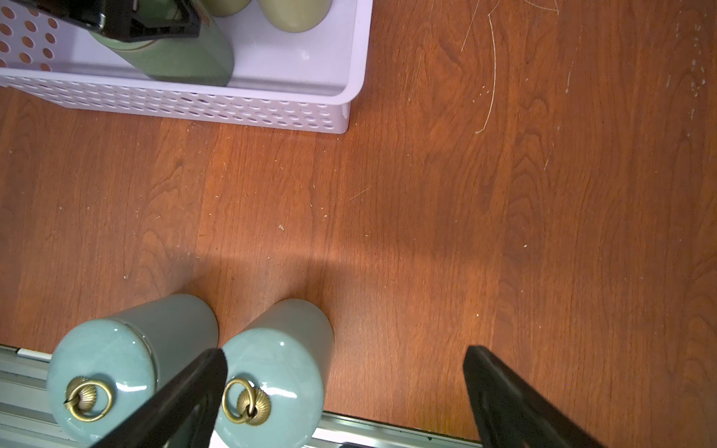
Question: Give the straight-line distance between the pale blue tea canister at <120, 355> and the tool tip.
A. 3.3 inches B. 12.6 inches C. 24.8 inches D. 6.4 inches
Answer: D. 6.4 inches

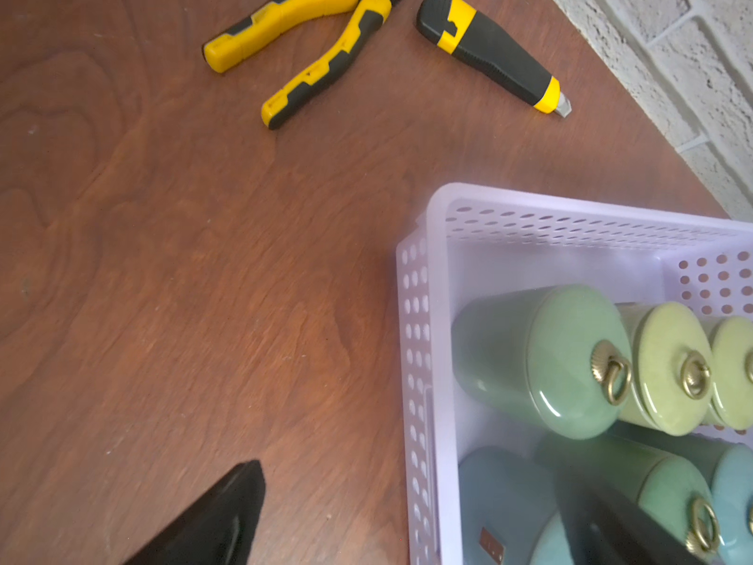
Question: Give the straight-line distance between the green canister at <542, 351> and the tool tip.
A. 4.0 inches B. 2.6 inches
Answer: A. 4.0 inches

